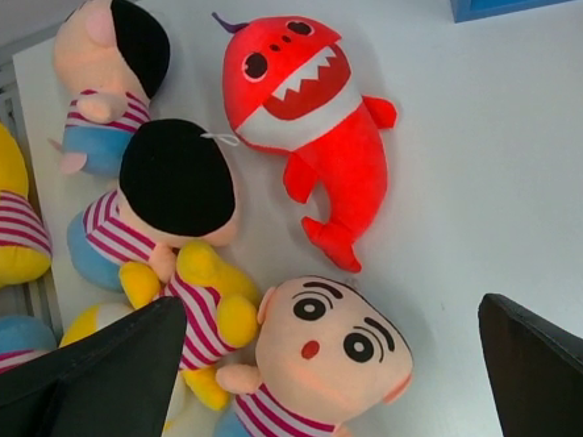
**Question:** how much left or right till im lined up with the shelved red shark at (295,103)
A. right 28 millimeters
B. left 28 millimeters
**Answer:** B. left 28 millimeters

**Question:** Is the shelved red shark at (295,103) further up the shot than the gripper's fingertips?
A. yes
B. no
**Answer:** A. yes

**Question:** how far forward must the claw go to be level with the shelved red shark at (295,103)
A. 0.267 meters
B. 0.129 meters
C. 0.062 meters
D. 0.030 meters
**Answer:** A. 0.267 meters

